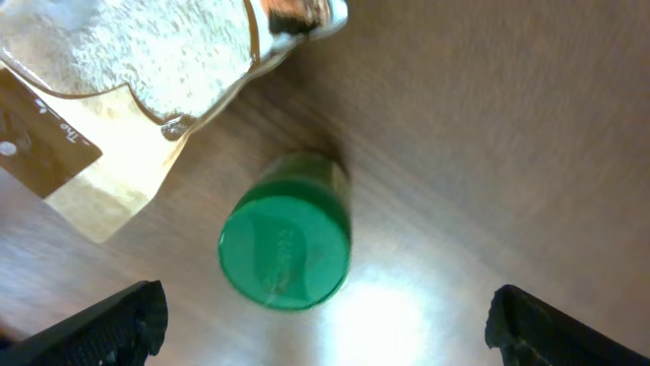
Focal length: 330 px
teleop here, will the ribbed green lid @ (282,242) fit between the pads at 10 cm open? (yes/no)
yes
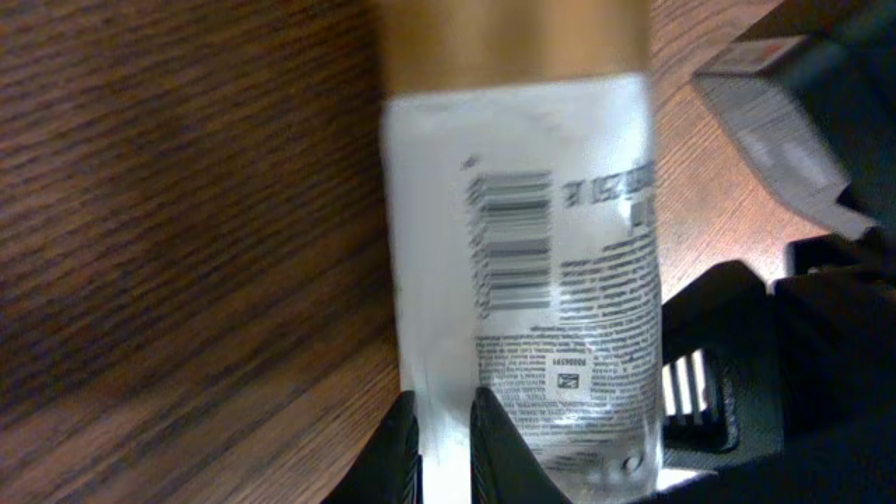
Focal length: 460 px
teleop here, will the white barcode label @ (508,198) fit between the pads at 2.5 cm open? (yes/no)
yes
